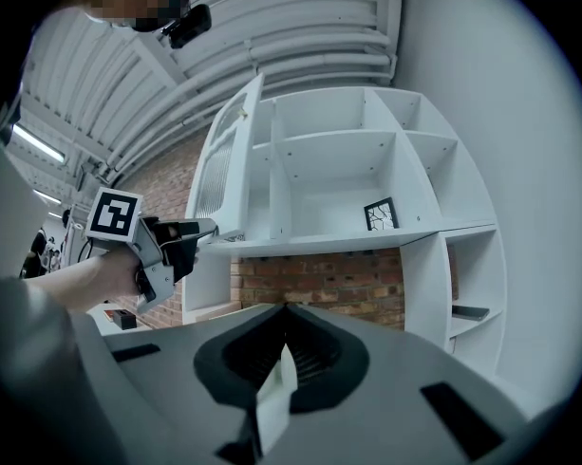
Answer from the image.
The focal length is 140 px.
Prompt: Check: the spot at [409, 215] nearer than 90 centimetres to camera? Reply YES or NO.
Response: YES

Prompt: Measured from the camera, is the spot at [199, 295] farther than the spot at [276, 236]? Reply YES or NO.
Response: YES

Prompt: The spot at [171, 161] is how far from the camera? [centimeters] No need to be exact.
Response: 105 centimetres

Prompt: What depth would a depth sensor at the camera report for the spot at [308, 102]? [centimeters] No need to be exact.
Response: 50 centimetres

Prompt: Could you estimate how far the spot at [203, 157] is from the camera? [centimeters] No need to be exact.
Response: 43 centimetres

